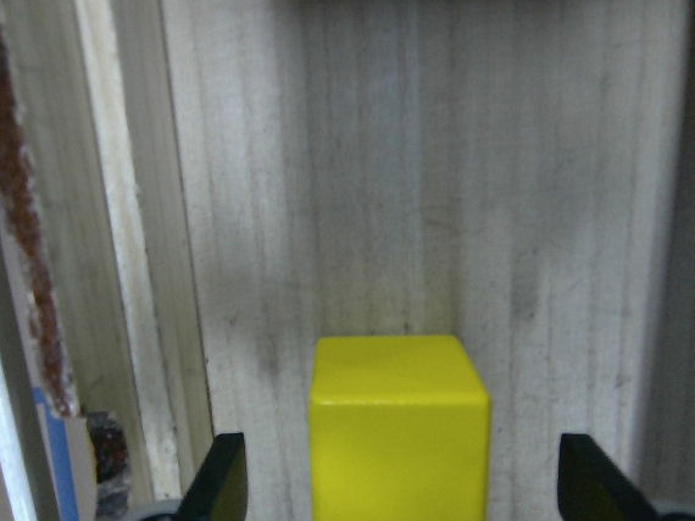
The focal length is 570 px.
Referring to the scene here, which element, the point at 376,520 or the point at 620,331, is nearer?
the point at 376,520

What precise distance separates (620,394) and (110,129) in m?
0.179

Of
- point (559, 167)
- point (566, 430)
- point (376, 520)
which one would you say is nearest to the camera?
point (376, 520)

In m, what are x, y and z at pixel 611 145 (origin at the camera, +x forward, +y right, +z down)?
(0.172, 0.080, -0.035)

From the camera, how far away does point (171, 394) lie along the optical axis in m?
0.169

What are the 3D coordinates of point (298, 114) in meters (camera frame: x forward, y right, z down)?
(0.167, -0.014, -0.043)

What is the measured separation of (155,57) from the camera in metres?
0.159

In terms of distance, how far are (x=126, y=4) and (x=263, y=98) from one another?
4.2 centimetres

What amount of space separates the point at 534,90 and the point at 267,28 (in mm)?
79

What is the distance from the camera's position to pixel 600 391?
0.630 ft

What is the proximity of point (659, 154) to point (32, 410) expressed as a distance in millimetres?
202

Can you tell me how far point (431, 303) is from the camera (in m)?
0.182

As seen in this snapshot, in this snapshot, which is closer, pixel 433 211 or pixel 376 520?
pixel 376 520

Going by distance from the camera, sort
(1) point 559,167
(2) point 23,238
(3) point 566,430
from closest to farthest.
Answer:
(2) point 23,238 < (1) point 559,167 < (3) point 566,430

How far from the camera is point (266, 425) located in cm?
19.0

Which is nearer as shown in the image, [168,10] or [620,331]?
[168,10]

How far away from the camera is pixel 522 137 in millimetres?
170

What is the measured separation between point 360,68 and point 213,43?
0.042 metres

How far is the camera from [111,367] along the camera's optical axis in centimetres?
15.0

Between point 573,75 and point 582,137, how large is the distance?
0.018 metres

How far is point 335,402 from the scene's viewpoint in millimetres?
139

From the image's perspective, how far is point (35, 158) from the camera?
128 millimetres

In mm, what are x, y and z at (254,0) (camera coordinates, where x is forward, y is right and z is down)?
(160, -26, -72)
